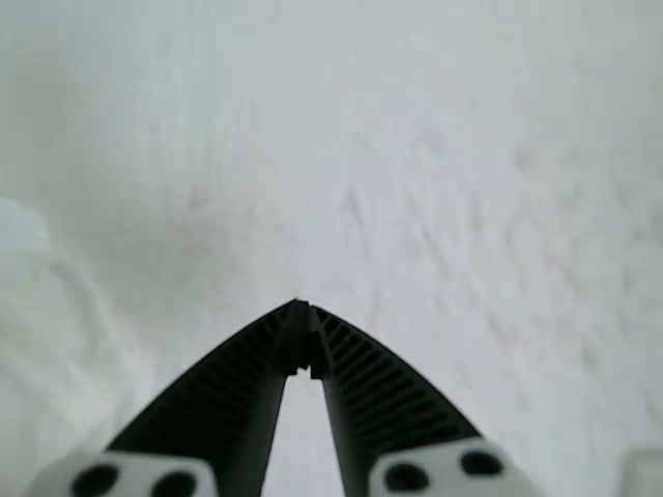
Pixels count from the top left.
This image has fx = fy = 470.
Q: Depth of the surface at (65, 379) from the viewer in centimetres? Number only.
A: 19
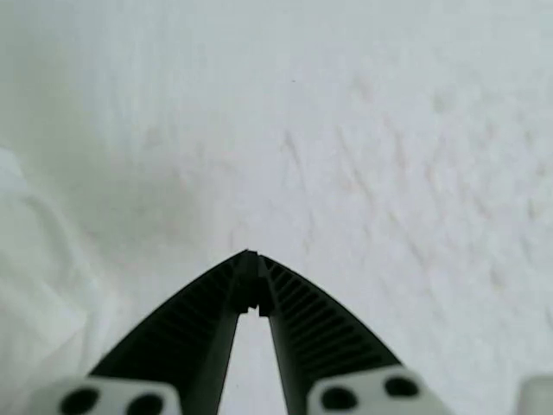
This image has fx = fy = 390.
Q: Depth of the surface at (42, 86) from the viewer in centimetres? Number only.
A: 18
